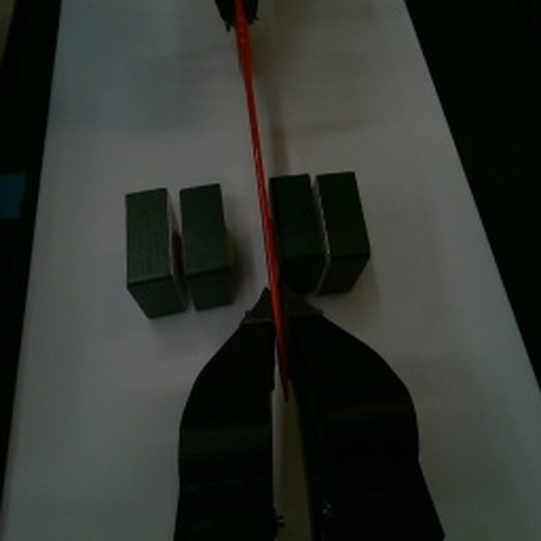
The estimated depth of point (x=119, y=408) from the camera is 15.6 cm.
Point (x=432, y=83) and point (x=201, y=275) differ in depth, and the closer of them is point (x=201, y=275).
In this image, the depth of point (x=56, y=218) is roughly 18.0 cm.
The z-distance from the camera to point (x=206, y=32) is 21.8 cm.
Measured from the camera, point (x=394, y=81) is 21.6 cm away.
